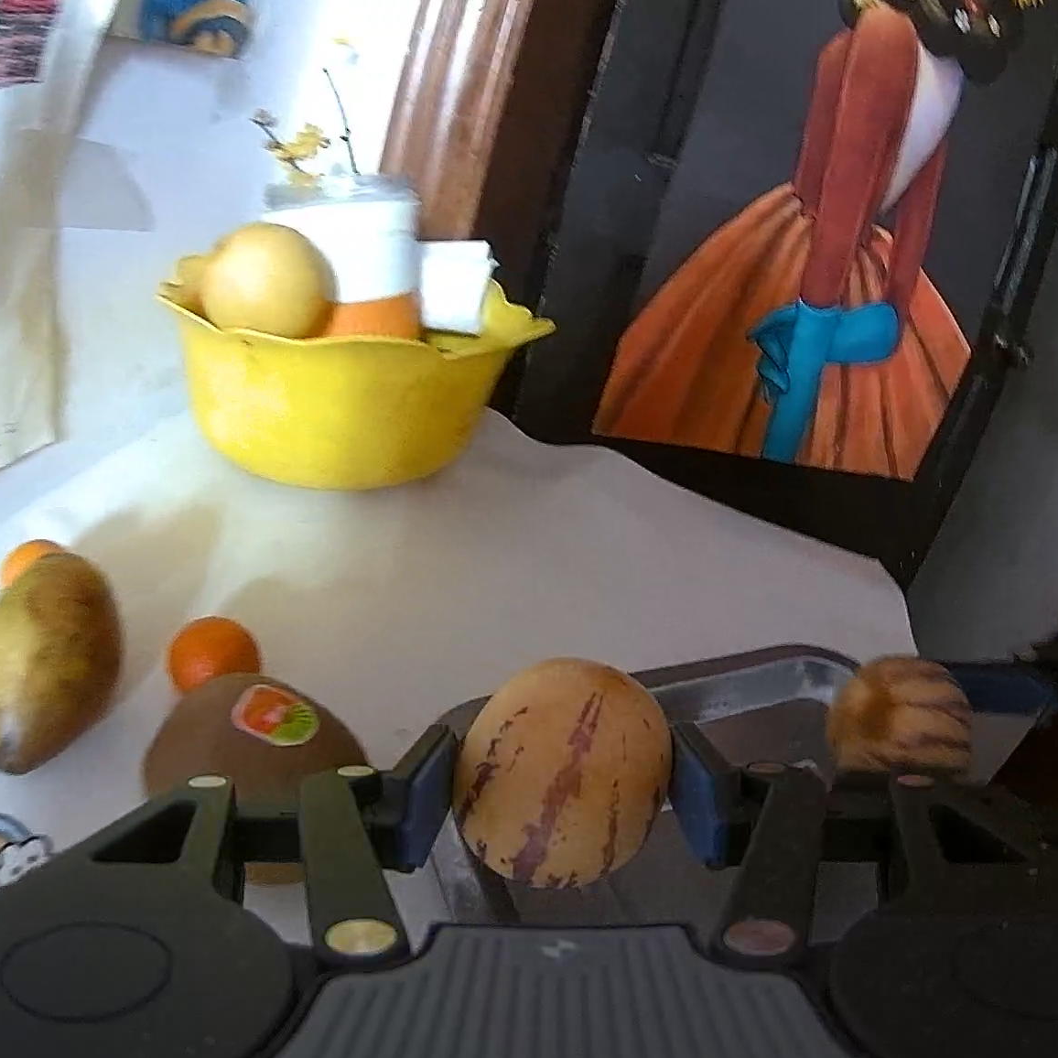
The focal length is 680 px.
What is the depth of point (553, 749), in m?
0.127
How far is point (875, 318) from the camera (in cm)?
78.1
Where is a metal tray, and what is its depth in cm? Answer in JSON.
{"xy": [746, 684], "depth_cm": 27.2}
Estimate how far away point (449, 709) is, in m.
0.228
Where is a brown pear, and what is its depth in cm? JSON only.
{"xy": [45, 661], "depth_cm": 15.7}
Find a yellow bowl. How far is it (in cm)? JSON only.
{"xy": [342, 400], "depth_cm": 28.5}
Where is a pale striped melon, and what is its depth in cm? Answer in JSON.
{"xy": [563, 766], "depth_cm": 12.5}
